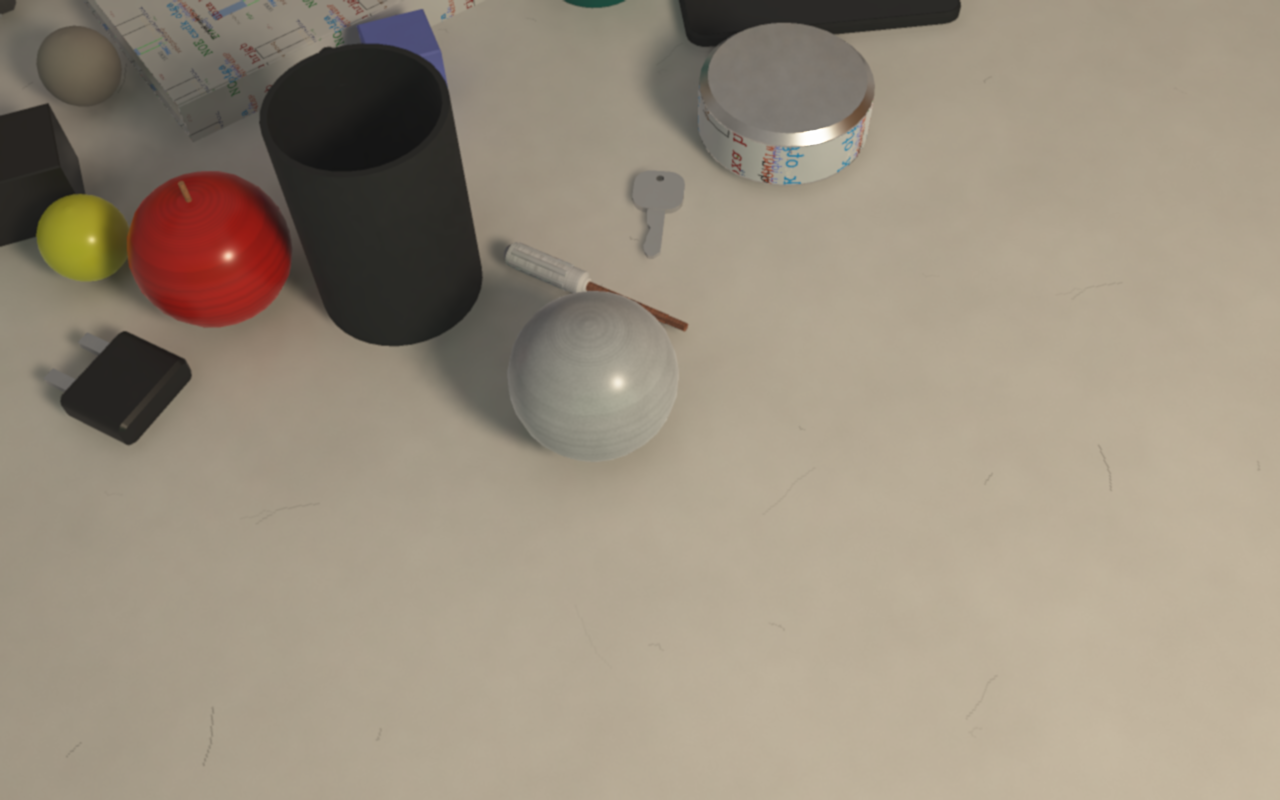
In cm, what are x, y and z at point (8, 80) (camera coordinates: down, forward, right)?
(-16.9, 67.1, -33.4)

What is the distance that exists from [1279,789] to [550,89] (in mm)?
457

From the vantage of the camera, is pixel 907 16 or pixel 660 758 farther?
pixel 907 16

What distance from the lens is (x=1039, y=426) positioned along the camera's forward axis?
1.778ft

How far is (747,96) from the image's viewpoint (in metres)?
0.606

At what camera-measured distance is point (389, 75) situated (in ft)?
1.741

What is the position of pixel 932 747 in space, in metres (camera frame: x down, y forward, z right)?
(0.128, 0.466, 0.107)

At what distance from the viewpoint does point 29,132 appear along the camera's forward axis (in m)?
0.595

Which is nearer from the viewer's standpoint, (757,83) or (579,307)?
(579,307)

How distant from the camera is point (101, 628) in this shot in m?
0.497

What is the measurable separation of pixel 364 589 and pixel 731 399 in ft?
0.571

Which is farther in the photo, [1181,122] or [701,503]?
[1181,122]

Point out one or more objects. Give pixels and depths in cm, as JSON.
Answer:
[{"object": "charger", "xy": [122, 385], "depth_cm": 54.3}, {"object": "screwdriver", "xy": [567, 276], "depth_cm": 57.7}]

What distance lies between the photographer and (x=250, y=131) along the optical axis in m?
0.647

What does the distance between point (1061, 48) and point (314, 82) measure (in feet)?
1.281

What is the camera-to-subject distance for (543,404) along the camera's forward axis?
0.490 metres

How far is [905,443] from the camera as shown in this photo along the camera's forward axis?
53.8 centimetres

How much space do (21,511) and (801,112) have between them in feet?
1.267
